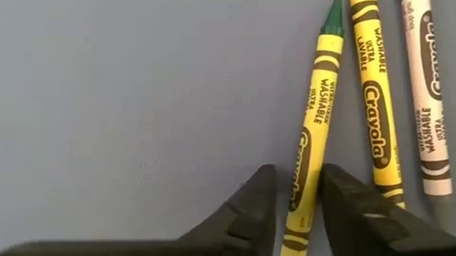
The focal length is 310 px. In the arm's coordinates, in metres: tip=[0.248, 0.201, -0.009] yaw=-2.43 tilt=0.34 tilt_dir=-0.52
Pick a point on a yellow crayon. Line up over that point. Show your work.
Yellow crayon: pixel (372, 100)
Going straight down, the gripper lands at: (299, 179)
Offset right in the image ≈ 0.024 m
Offset up in the image ≈ 0.027 m
Image right, in the arm's axes = (cos(yaw), sin(yaw)) = (cos(-2.43), sin(-2.43)) = (-0.757, -0.653)
Image up, in the arm's axes = (-sin(yaw), cos(yaw)) = (0.653, -0.757)
Move = offset right * image right + offset up * image up = 0.024 * (-0.757, -0.653) + 0.027 * (0.653, -0.757) = (-0.001, -0.036) m
Target = tip + move = (0.248, 0.201) + (-0.001, -0.036) = (0.247, 0.165) m
Distance to move = sqrt((-0.001)^2 + (-0.036)^2) = 0.036 m
Lined up already (within 0.02 m)? 0.036 >= 0.02, so no
